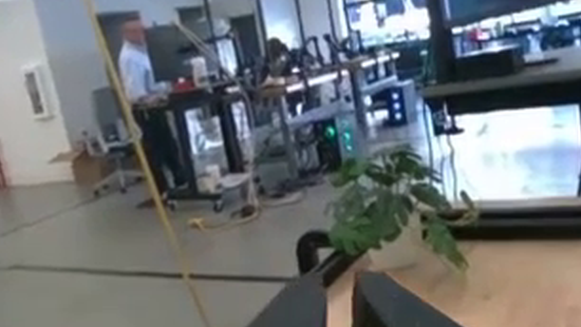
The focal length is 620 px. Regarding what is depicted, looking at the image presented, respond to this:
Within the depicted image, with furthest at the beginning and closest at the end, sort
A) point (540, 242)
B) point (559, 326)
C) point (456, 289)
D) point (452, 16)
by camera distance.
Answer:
point (452, 16) > point (540, 242) > point (456, 289) > point (559, 326)

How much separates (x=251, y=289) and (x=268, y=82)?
189.1cm

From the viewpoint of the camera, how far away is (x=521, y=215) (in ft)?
2.493

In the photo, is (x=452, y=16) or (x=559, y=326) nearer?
(x=559, y=326)

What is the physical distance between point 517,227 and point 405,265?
14.9 centimetres

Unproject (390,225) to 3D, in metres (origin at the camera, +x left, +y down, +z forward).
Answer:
(-0.105, 0.066, 0.654)

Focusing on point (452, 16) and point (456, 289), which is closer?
point (456, 289)

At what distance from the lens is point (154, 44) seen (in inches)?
173.04

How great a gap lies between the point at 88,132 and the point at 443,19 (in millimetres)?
4963

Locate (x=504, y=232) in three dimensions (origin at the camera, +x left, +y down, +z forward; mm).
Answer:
(-253, 83, 734)

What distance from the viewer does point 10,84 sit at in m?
5.441

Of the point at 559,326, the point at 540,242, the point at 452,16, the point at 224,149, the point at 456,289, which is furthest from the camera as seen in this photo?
the point at 224,149

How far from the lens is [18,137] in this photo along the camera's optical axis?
5.531 m

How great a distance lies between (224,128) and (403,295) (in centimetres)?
432.9

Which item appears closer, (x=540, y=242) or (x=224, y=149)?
(x=540, y=242)

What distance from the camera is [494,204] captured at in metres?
0.805

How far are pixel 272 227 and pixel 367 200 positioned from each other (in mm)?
3137

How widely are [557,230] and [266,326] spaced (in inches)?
27.50

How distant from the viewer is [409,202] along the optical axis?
2.204 ft

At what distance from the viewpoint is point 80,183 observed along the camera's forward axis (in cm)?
560.8

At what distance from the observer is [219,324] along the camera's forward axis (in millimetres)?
2595

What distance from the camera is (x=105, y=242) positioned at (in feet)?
13.326

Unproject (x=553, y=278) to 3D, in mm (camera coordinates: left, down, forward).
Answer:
(-259, 114, 609)
